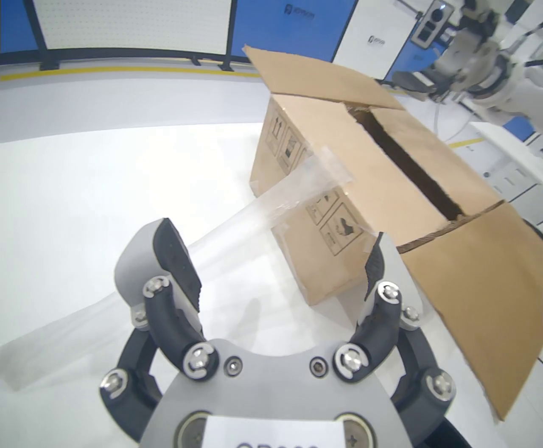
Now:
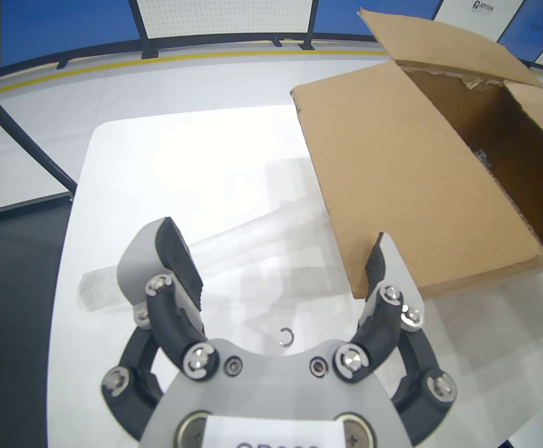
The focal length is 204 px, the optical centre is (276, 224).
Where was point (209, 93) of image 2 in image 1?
[122, 108]
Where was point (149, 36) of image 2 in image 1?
[49, 47]
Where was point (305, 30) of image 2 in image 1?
[223, 52]
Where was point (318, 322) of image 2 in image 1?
[230, 335]
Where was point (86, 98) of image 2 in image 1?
out of view
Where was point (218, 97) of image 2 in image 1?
[133, 113]
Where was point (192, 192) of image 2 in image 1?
[86, 222]
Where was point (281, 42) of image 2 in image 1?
[199, 61]
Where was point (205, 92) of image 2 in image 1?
[116, 107]
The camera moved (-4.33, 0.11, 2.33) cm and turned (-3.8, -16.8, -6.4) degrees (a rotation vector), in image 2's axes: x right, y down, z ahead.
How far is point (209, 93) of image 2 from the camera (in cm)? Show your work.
In image 1: (122, 108)
Lens distortion: too large to triangulate
Estimated depth ≈ 148.9 cm
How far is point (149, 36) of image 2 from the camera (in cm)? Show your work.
In image 1: (49, 47)
Lens distortion: too large to triangulate
Estimated depth ≈ 156.7 cm
